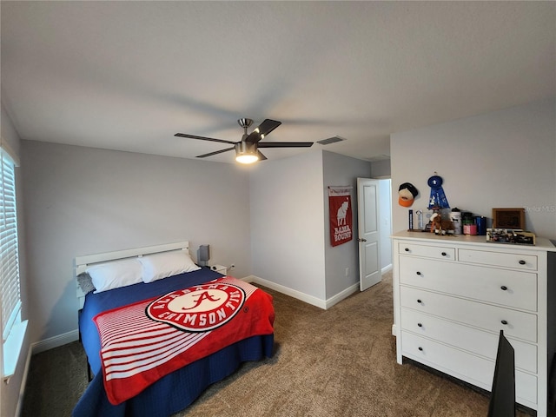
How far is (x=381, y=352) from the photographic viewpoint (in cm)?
242

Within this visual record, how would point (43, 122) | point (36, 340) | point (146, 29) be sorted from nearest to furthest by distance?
1. point (146, 29)
2. point (43, 122)
3. point (36, 340)

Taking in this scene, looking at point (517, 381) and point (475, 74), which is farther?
point (517, 381)

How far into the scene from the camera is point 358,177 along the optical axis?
408 cm

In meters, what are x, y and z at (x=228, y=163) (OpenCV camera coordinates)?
(-0.95, -0.85, 4.32)

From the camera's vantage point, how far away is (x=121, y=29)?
1.04 m

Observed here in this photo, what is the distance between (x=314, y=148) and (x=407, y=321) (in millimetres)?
2400

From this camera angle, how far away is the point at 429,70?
1.43 meters

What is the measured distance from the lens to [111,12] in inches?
37.3

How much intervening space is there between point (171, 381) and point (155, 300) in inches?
32.6

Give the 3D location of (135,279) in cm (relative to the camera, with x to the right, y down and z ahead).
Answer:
(-182, 90, 290)

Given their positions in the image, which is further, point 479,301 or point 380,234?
point 380,234

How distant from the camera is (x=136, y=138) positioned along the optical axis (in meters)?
2.66

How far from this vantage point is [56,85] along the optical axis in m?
1.49

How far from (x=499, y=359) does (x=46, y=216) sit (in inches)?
156

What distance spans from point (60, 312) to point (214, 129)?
113 inches

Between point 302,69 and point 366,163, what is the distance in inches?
133

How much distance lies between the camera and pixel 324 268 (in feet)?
11.2

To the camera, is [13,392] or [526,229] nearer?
[13,392]

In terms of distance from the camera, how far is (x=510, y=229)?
1947mm

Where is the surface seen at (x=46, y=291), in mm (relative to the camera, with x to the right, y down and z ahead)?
(-2708, 970, 2656)

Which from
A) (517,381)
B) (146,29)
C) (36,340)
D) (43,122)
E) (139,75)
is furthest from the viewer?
(36,340)

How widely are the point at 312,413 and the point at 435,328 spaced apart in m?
1.29
